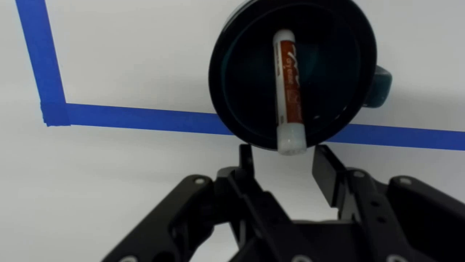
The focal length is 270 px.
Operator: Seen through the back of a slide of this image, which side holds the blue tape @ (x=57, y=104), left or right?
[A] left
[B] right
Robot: B
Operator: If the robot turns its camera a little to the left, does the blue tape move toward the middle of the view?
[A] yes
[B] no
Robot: A
